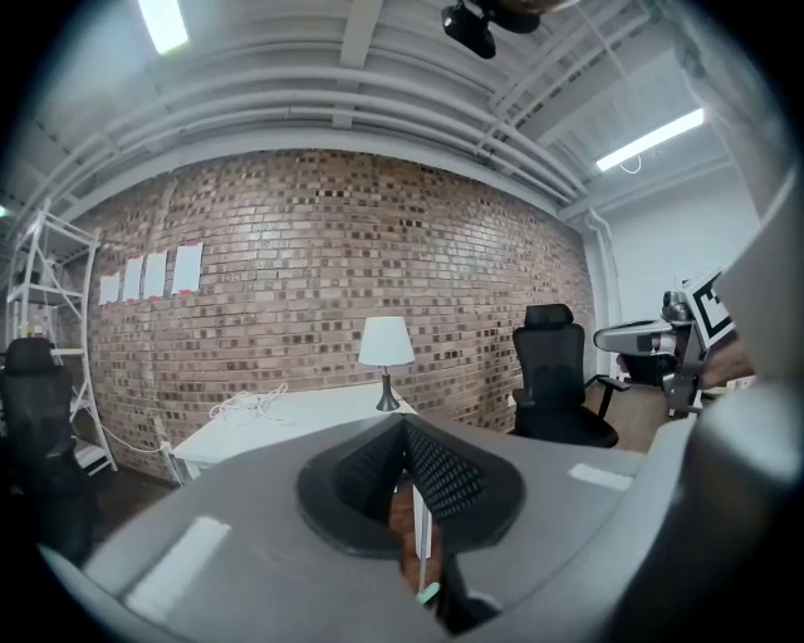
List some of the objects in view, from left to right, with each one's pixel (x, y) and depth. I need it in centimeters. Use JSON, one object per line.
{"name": "white cable", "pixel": [260, 405], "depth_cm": 68.0}
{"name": "white table lamp", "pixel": [386, 342], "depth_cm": 65.5}
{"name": "black office chair", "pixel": [549, 348], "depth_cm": 109.2}

